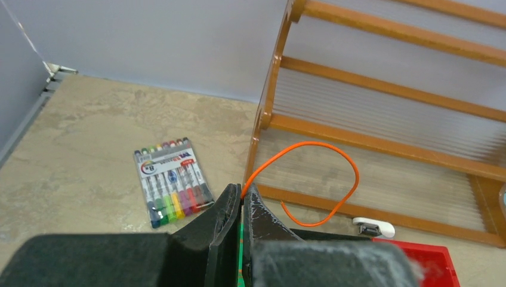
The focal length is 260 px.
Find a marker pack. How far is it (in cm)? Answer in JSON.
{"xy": [172, 180], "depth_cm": 42.2}
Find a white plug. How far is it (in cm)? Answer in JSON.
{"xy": [372, 227], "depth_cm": 43.3}
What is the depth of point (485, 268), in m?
0.449
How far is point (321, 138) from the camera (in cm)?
34.6
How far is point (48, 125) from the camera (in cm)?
44.9
